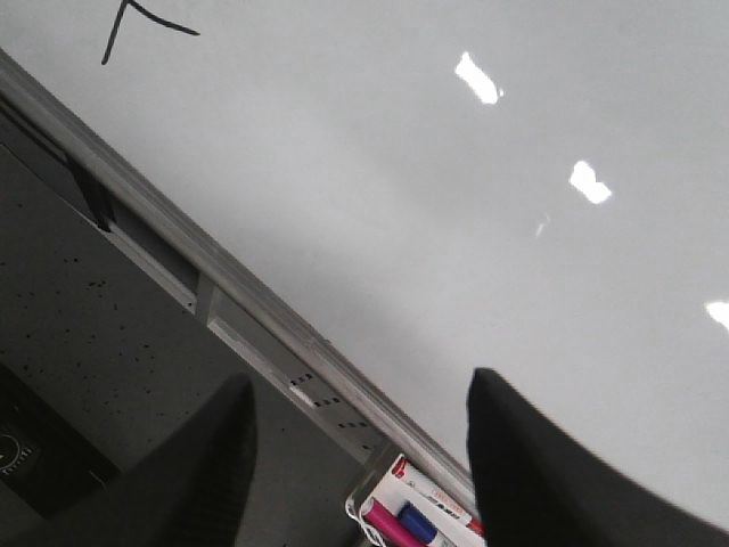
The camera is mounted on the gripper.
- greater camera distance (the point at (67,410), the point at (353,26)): The point at (67,410).
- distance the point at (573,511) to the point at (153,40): 28.5 centimetres.
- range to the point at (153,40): 27.8 centimetres.
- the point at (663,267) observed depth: 24.2 centimetres.
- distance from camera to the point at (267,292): 31.5 centimetres.
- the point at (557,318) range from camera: 26.7 centimetres.
